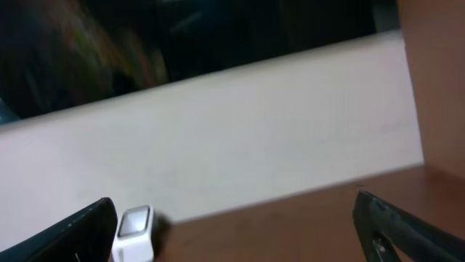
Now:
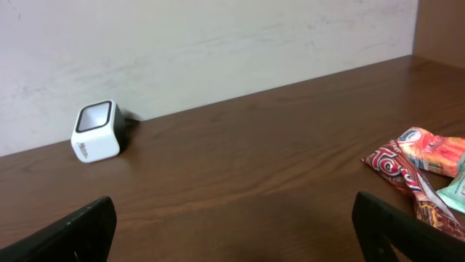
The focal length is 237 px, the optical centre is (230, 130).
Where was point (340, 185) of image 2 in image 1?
out of view
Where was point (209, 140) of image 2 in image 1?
[237, 250]
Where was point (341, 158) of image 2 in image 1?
out of view
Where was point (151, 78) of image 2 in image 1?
[185, 184]
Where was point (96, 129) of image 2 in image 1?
[135, 236]
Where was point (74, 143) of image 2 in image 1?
[114, 249]
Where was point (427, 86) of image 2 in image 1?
[444, 199]
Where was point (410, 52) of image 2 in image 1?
[422, 159]
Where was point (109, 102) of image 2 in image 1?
[148, 208]
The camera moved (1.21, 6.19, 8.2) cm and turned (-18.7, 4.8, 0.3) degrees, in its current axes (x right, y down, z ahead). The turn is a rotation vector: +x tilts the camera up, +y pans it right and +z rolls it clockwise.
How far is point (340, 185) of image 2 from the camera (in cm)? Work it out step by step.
In image 1: out of view, so can't triangulate
Estimated depth ~ 31.1 cm
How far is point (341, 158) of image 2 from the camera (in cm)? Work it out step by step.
In image 1: out of view, so can't triangulate
Estimated depth ~ 35.3 cm
